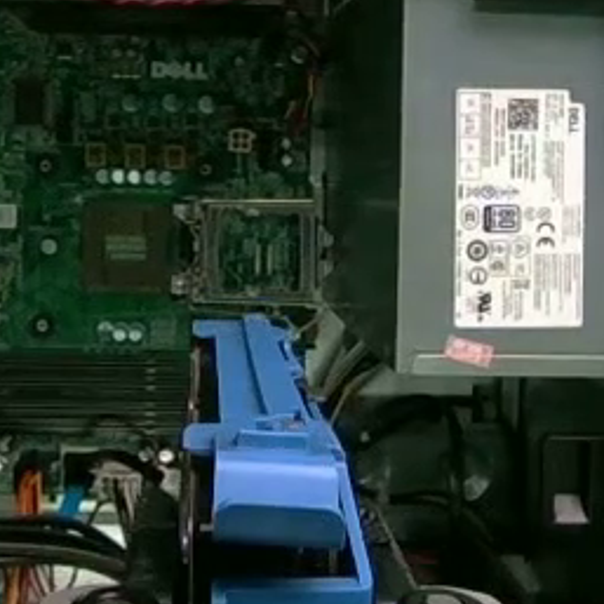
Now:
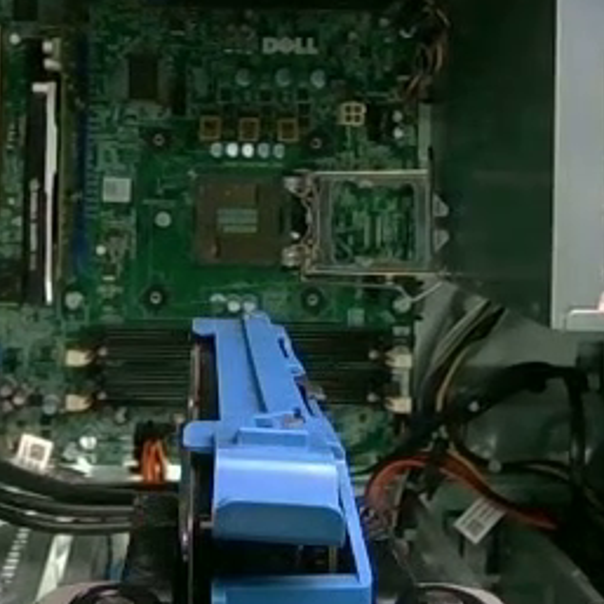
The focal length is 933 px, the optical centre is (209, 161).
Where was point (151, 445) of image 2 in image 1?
[31, 476]
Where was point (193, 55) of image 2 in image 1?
[81, 80]
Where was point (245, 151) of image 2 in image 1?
[131, 178]
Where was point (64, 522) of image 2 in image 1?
out of view
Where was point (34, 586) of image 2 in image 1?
out of view
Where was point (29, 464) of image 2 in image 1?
out of view
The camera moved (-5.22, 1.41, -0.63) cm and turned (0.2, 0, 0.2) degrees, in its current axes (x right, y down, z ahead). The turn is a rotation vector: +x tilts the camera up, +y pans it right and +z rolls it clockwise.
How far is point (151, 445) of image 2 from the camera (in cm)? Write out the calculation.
Match in image 1: (31, 476)
Lens distortion: small
With the camera's turn undone = (31, 476) rotated by (-0.2, 0, -0.2) degrees = (32, 480)
Parallax in x = 32 − 151 = -119 px
Pixels from centre = 32 − 209 = -177 px
Depth = (focal length × move right − pixels from centre × move ahead) ÷ parallax = (933 × (-5.22) − (-177) × (-0.63)) ÷ (-119) = (-4870.26 − 111.51) ÷ (-119) = -4981.77 ÷ (-119) = 41.9 cm
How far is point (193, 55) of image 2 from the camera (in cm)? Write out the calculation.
Match in image 1: (81, 80)
Lens distortion: small
With the camera's turn undone = (81, 80) rotated by (-0.2, 0, -0.2) degrees = (81, 84)
Parallax in x = 81 − 193 = -112 px
Pixels from centre = 81 − 209 = -128 px
Depth = (focal length × move right − pixels from centre × move ahead) ÷ parallax = (933 × (-5.22) − (-128) × (-0.63)) ÷ (-112) = (-4870.26 − 80.64) ÷ (-112) = -4950.9 ÷ (-112) = 44.2 cm
